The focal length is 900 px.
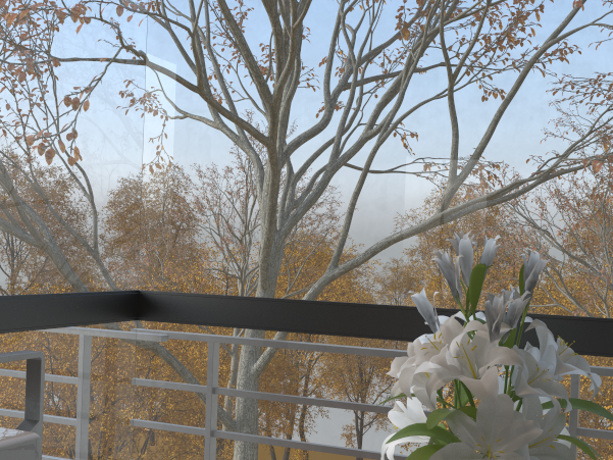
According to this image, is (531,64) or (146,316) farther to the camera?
(531,64)

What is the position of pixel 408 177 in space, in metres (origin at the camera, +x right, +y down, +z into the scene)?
(0.52, -0.26, 4.67)

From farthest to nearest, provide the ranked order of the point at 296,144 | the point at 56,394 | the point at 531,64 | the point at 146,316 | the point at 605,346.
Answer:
the point at 56,394 → the point at 296,144 → the point at 531,64 → the point at 146,316 → the point at 605,346

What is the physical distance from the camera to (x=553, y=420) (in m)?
1.83

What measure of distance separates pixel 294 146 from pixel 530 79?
12.0 m

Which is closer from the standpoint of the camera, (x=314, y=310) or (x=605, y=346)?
(x=605, y=346)

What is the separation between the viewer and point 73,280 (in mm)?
14582

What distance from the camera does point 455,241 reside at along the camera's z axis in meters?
1.92

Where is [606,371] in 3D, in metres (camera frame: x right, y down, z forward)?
(1.82, 0.87, 5.62)

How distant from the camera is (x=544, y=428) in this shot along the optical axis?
1.83 meters

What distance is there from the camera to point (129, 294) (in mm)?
2704

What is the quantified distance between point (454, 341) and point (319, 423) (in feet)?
9.84

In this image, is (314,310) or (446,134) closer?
(314,310)

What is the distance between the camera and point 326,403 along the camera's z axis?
670 cm

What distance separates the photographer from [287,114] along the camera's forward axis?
49.8 feet

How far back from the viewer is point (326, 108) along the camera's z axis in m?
17.2

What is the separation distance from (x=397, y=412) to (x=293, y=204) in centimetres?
1594

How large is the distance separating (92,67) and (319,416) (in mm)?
2326

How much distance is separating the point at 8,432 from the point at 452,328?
2.92ft

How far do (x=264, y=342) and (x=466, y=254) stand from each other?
548 centimetres

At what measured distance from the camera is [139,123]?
5371 mm

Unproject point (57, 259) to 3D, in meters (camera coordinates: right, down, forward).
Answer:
(-3.96, 0.47, 14.16)

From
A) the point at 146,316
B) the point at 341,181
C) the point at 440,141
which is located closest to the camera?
the point at 146,316
